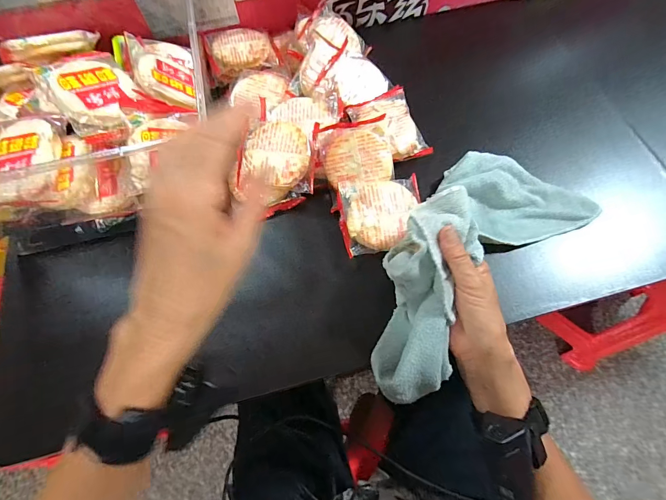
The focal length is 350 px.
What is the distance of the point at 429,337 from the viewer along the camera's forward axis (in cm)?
30.6

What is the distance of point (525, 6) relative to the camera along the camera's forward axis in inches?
23.44

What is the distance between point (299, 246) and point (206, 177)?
20.5 centimetres

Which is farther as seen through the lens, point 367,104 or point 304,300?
point 367,104

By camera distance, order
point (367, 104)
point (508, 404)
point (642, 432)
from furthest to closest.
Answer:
1. point (642, 432)
2. point (367, 104)
3. point (508, 404)

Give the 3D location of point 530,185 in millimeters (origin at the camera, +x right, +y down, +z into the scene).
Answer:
(234, -77, 410)

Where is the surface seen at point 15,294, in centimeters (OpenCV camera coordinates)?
(-35.9, 5.0, 39.1)

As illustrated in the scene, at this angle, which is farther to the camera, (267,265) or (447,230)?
(267,265)

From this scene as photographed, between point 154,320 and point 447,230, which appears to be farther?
point 447,230

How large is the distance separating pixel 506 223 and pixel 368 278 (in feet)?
0.572

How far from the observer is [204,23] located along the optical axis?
50.0 centimetres

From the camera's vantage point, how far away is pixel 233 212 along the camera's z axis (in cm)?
21.4

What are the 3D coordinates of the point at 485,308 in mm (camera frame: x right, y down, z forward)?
(135, 52, 307)

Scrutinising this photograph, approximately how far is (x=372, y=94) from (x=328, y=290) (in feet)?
0.877

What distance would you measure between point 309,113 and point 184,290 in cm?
30.0

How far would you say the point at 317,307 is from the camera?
375 mm

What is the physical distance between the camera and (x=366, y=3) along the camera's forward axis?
1.761 ft

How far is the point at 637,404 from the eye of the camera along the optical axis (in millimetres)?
998

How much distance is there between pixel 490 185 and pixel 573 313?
3.237 ft

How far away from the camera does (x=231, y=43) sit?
49.6cm

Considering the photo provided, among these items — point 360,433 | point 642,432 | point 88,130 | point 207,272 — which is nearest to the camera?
point 207,272

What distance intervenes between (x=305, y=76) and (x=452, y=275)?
0.319 metres

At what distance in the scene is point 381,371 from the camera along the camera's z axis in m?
0.328
